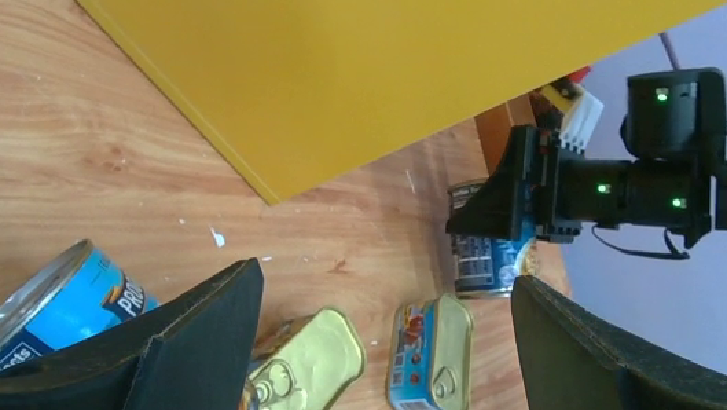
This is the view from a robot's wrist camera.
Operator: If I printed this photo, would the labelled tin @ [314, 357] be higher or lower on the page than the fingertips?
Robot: Lower.
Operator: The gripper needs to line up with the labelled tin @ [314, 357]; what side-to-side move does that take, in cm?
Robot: Left: 4.8 cm.
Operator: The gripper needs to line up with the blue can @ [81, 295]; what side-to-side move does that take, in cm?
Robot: Left: 12.1 cm.
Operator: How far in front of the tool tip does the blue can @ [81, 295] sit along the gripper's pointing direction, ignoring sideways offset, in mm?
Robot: Approximately 27 mm.
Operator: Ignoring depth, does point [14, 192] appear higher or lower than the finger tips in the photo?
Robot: Higher.
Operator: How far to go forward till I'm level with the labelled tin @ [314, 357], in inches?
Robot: Approximately 2.6 in.
